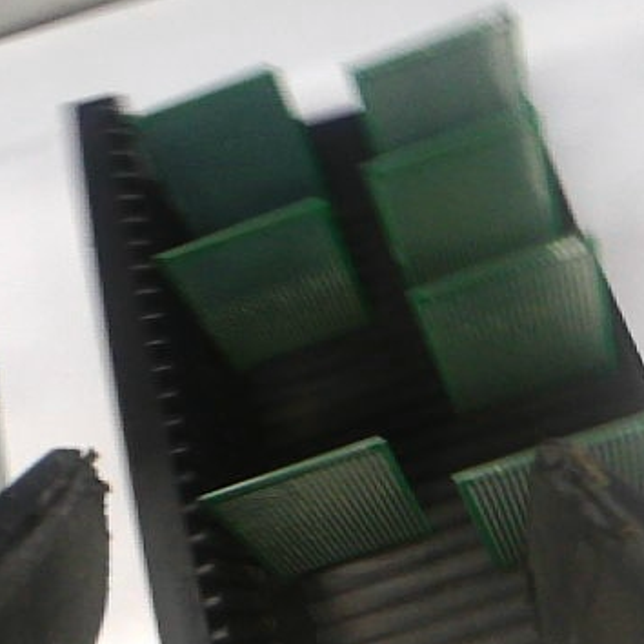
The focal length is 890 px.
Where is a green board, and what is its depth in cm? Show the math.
Location: (341, 504)
Endpoints: (239, 539), (406, 484)
Apparent size = sqrt((406 - 239)^2 + (539 - 484)^2) = 176 px
Actual size: about 5.9 cm
Distance = focal length * actual size / apparent size = 890 * 5.9 / 176 = 29.8 cm
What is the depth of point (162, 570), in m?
0.272
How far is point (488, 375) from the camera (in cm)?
32.1
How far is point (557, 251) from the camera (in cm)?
28.0
